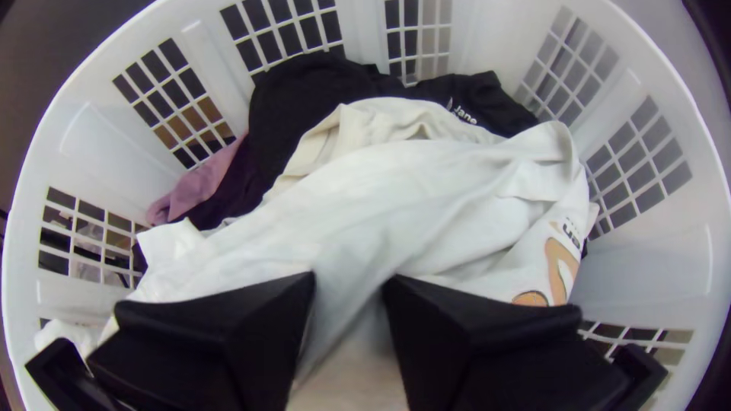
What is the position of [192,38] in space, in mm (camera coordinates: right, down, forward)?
(-135, -150, 162)

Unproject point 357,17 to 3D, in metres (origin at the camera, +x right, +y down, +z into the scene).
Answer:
(0.010, -0.186, 0.204)

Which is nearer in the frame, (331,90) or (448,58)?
(331,90)

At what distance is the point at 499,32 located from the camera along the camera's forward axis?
0.212 meters

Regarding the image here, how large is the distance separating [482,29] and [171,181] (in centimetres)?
42.2

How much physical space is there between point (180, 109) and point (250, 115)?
8.1 cm

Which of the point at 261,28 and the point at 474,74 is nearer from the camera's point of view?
the point at 261,28

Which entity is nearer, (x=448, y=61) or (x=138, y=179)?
(x=138, y=179)

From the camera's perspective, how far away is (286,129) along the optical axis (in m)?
0.218

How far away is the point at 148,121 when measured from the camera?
0.207 meters

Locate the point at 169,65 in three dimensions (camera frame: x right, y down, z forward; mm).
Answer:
(-162, -133, 172)

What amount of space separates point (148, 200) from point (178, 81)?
15.2 centimetres

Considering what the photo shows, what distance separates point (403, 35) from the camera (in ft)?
0.765

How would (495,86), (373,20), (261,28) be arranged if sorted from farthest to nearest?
(495,86)
(373,20)
(261,28)

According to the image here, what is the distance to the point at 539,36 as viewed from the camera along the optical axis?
17.4 cm

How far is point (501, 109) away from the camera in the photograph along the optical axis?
0.775 ft

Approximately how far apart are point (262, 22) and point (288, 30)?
2.6cm

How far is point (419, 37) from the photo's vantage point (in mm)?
238

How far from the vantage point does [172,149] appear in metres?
0.252

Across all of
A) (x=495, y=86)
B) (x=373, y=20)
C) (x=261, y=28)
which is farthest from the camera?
(x=495, y=86)

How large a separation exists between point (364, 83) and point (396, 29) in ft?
0.272

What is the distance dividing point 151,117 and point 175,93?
40 mm

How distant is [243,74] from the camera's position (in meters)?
0.218
